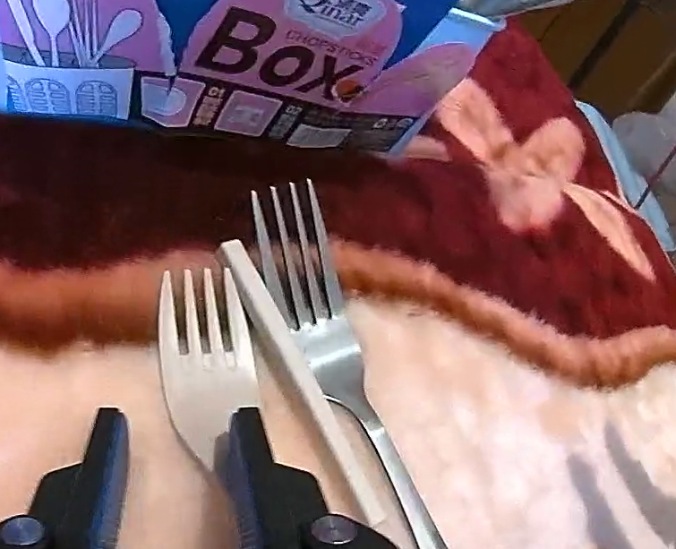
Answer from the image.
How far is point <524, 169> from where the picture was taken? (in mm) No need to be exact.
Roughly 319 mm from the viewpoint.
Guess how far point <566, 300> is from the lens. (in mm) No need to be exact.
Around 236 mm.
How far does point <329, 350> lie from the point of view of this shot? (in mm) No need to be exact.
160 mm, roughly.
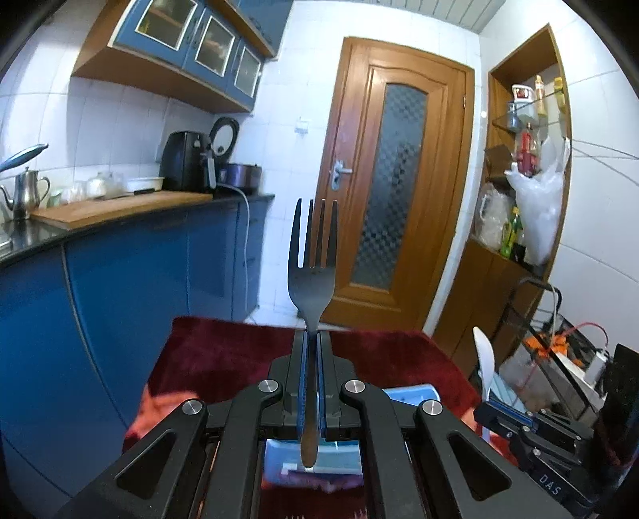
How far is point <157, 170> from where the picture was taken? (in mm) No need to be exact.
Roughly 1026 mm from the viewpoint.
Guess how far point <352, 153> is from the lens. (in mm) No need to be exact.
Around 1276 mm.
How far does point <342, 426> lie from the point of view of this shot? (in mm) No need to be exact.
66 mm, roughly.
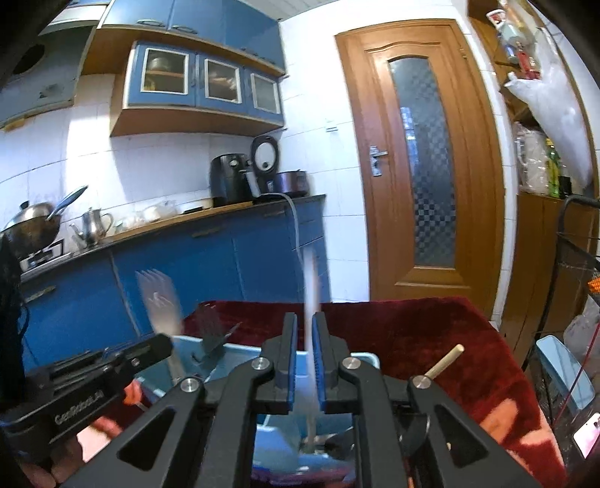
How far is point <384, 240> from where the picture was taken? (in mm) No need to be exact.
Roughly 1312 mm from the viewpoint.
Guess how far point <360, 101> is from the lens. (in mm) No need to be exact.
Around 1097 mm.
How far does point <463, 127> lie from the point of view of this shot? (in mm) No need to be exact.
854 mm, roughly.
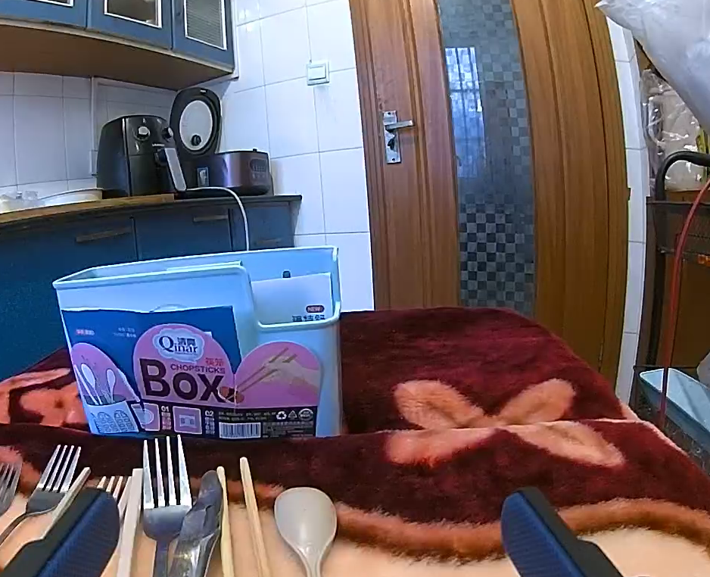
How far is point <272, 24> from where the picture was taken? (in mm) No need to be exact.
Roughly 1576 mm from the viewpoint.
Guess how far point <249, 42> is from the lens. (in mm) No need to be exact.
Around 1618 mm.
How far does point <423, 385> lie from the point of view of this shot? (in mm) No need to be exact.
343 mm, roughly.
